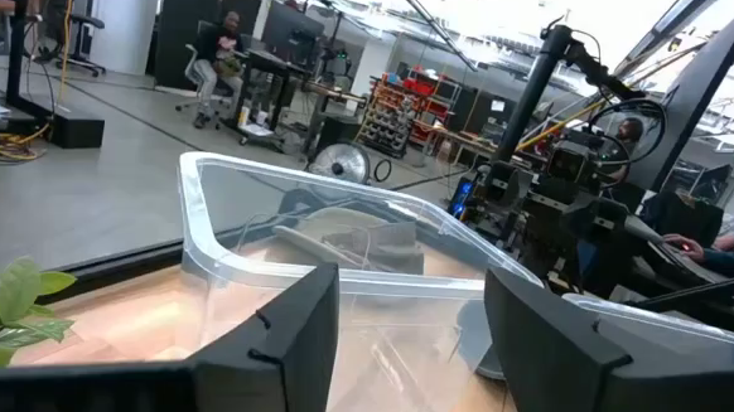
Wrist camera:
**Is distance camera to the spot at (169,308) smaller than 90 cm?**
Yes

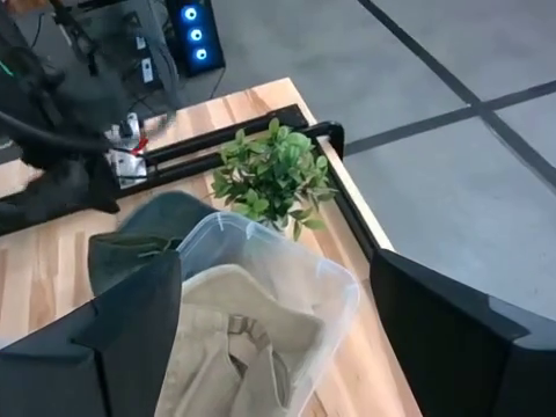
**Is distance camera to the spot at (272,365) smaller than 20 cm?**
No

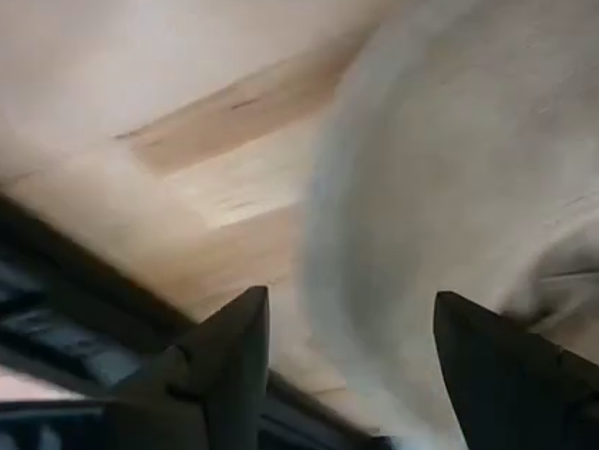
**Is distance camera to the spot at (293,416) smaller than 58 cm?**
Yes

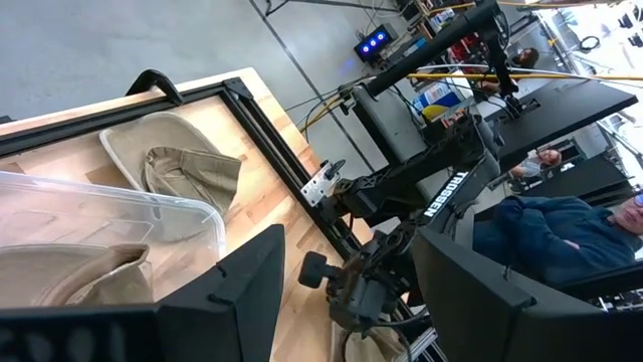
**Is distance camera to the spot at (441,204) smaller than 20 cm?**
No

